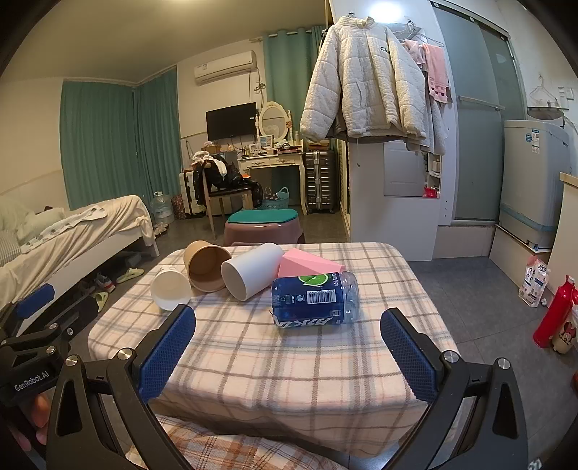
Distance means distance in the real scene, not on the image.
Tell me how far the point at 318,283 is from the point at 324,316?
1.68 inches

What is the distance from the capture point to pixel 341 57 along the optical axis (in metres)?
0.81

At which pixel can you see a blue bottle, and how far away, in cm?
(314, 298), 26.3 cm

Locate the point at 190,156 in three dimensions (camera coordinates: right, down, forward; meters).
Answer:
(-1.461, -1.269, 2.893)

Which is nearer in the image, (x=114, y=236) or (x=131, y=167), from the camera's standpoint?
(x=114, y=236)

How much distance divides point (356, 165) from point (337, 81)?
491mm

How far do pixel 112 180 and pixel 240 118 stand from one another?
2.16 meters

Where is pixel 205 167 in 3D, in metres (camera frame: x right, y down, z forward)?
(-0.718, -0.650, 1.751)

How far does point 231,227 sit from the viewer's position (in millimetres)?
910

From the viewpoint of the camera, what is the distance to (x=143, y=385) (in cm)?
5.4

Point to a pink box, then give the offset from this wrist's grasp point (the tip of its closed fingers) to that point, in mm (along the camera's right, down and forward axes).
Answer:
[306, 265], offset (26, -1, 212)

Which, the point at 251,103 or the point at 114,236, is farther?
the point at 251,103

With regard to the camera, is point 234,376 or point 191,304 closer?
point 234,376

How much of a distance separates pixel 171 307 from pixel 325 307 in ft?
0.84

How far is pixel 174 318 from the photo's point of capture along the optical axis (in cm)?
8.8

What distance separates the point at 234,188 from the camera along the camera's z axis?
75.32 inches

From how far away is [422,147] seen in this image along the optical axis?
1.01m

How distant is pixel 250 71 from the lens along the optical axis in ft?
7.48

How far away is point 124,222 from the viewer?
135.7 centimetres
